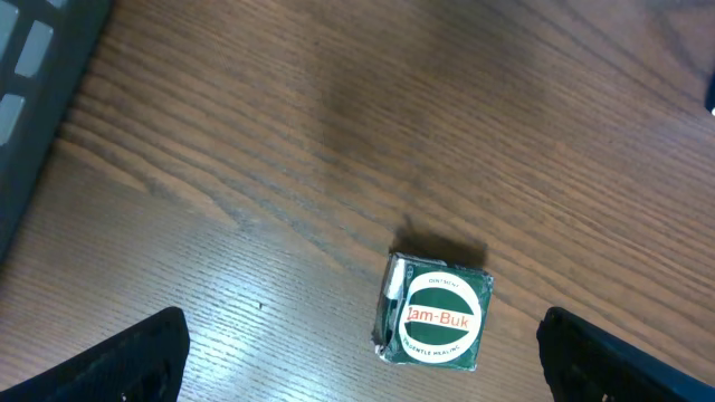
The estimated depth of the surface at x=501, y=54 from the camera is 24.1 cm.
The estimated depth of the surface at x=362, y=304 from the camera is 24.2 cm.
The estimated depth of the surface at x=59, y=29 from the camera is 18.9 cm.
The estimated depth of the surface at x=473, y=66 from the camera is 24.0 cm.
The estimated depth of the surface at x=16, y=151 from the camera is 19.5 cm.
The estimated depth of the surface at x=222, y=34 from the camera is 22.6 cm.
